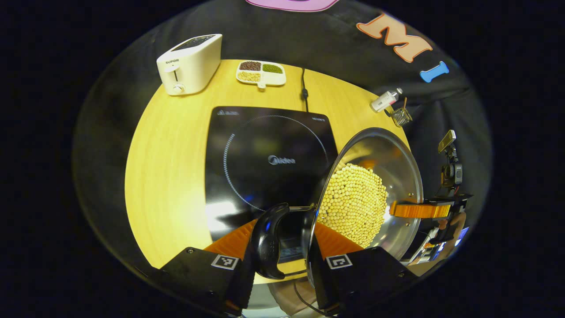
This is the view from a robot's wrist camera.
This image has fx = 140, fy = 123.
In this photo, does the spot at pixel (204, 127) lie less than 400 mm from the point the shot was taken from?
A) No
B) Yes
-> B) Yes
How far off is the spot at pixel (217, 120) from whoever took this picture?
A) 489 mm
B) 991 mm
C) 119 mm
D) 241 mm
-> D) 241 mm
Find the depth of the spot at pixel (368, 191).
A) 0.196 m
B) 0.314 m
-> A) 0.196 m
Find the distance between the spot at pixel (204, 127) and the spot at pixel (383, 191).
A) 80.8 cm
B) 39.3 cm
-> B) 39.3 cm
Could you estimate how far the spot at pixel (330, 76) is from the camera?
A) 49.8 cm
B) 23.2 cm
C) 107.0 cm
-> A) 49.8 cm
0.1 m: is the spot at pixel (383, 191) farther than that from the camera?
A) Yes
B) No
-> A) Yes
